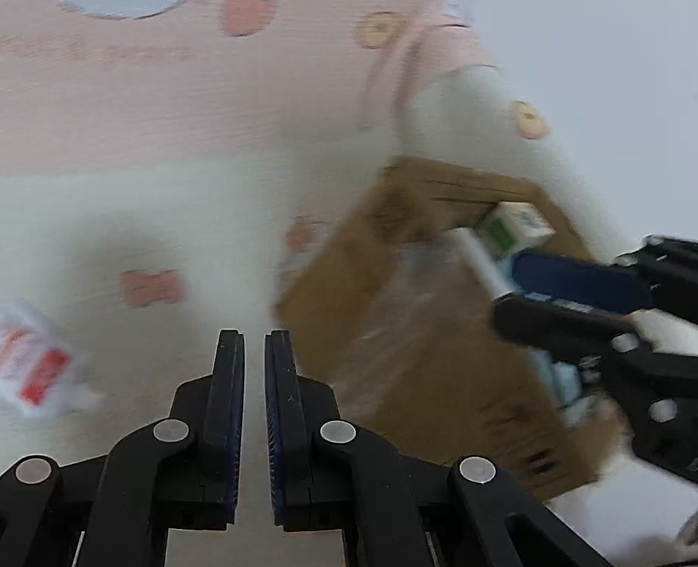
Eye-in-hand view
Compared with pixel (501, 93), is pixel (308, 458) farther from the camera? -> no
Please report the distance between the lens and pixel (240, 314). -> Maybe 37.1 centimetres.
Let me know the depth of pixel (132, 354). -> Roughly 29.2 centimetres.
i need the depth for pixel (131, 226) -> Its depth is about 35.2 centimetres.
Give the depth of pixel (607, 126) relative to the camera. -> The depth is 53.0 centimetres.
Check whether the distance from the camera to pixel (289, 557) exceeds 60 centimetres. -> no
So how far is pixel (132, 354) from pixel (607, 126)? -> Roughly 63.2 centimetres in a straight line.
